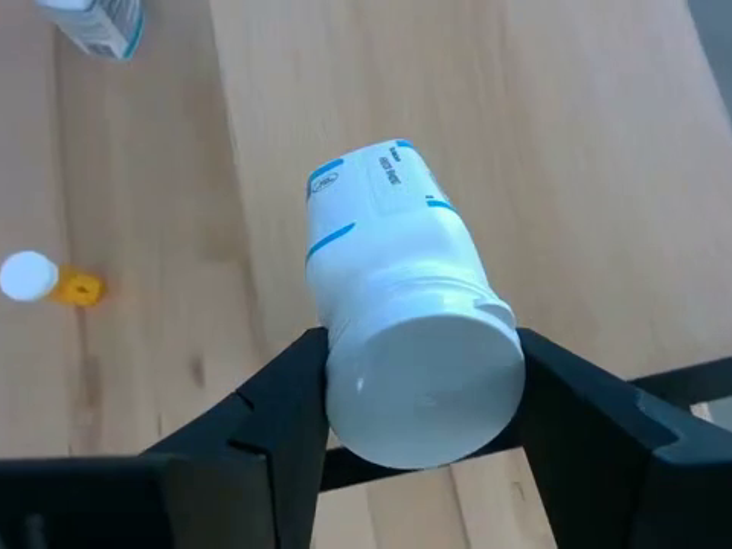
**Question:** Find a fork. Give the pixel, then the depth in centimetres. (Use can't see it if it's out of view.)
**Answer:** can't see it

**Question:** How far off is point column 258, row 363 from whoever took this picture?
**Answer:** Around 31.9 centimeters.

